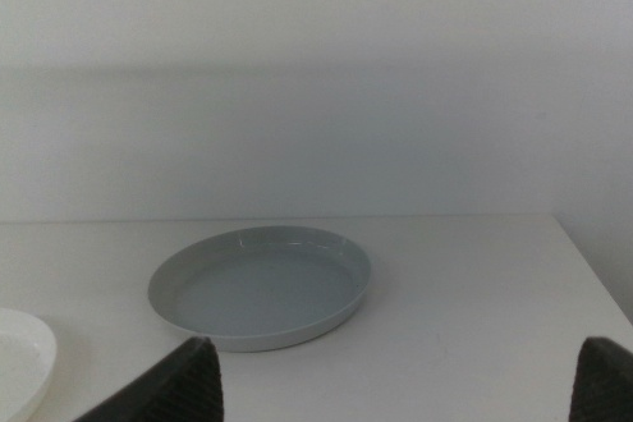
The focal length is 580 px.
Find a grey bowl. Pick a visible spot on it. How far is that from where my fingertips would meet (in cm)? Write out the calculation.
Where the fingertips would meet: at (394, 386), depth ≈ 11.9 cm
Grey bowl: at (262, 285), depth ≈ 51.1 cm
Ahead = object depth - fingertip depth = 51.1 - 11.9 = 39.2 cm
Right of the fingertips ≈ -9.2 cm
Down from the fingertips ≈ 1.7 cm
Total distance = √(ahead² + right² + down²) = √(39.2² + (-9.2)² + 1.7²) = 40.3 cm
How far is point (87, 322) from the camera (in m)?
0.466
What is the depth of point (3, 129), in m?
0.602
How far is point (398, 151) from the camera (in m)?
0.619
